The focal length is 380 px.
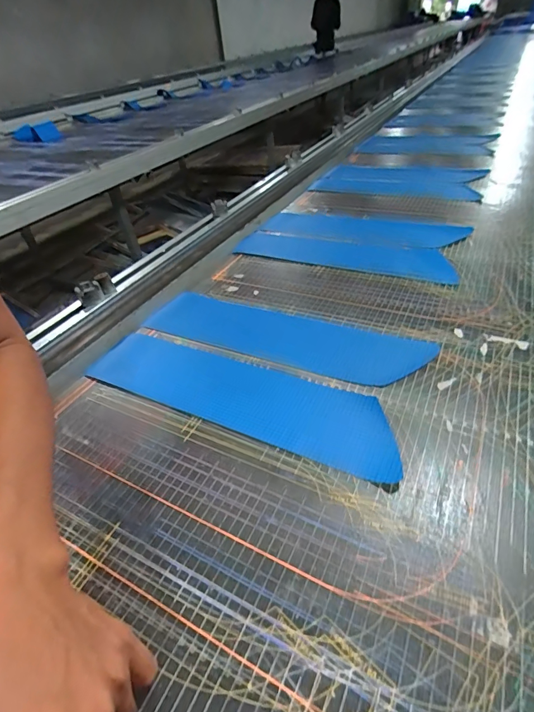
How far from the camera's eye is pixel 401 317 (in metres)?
0.546

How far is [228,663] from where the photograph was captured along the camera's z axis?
0.267 meters

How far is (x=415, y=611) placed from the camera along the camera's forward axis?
278mm

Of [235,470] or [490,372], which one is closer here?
[235,470]

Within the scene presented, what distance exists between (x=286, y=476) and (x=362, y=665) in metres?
0.154

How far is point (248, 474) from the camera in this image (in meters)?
0.378

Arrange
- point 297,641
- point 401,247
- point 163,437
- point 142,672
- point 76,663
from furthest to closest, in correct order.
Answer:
point 401,247 → point 163,437 → point 297,641 → point 142,672 → point 76,663

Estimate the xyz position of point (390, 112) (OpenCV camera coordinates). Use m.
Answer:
(0.524, -1.032, 1.598)

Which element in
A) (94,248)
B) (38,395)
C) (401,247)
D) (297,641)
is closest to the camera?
(297,641)

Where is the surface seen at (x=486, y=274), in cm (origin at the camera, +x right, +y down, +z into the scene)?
(35.5, -13.2, 61.1)

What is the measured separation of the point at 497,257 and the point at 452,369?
31.0 cm

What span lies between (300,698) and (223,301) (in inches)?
19.71

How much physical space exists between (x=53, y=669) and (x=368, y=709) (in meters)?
0.192

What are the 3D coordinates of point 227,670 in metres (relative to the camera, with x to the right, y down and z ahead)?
(-0.028, 0.219, 0.264)

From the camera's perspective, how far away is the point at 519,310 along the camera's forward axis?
528 mm

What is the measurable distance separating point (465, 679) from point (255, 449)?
0.237 meters

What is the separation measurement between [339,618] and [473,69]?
87.73 inches

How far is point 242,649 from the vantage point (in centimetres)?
27.2

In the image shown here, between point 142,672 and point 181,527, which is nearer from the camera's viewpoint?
point 142,672

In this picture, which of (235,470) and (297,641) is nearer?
(297,641)

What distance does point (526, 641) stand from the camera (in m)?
0.258

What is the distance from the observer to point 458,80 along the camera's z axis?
1.765 metres

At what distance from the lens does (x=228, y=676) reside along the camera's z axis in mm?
261
